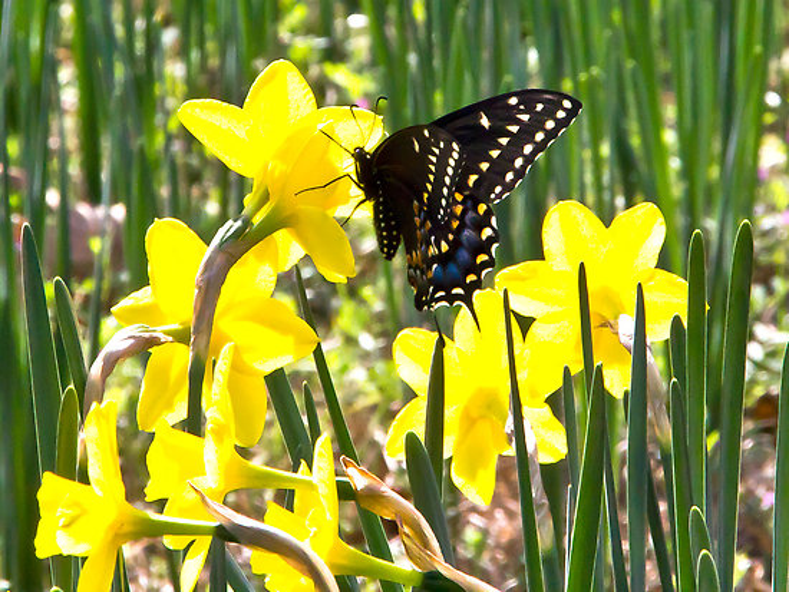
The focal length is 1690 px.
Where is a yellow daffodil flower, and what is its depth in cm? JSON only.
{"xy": [205, 470], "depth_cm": 43.5}
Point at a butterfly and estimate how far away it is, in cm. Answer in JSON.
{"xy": [456, 187], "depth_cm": 64.5}
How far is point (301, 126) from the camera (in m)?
0.492
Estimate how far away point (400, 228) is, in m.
0.645
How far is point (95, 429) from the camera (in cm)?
41.8
